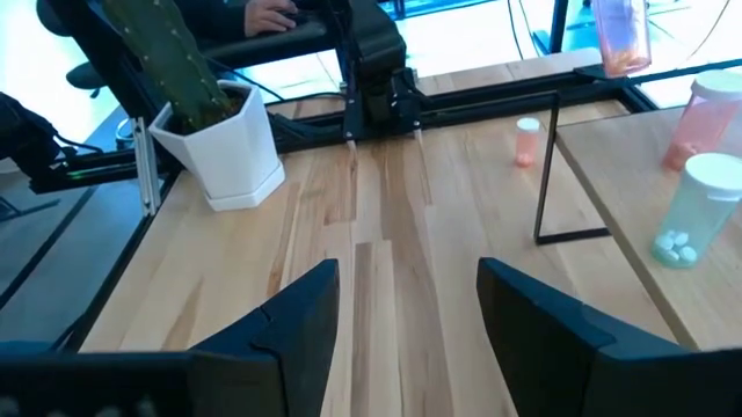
Is the pink medicine bottle near (x=712, y=108) past the 0.4 m mark from the gripper's fingertips when measured in a straight line? Return a boolean.
false
Quick one: is the gripper right or left of the white cap near (x=712, y=168) in the frame?
left
To move away from the white cap near (x=712, y=168), should the gripper go up or down in the image?
down
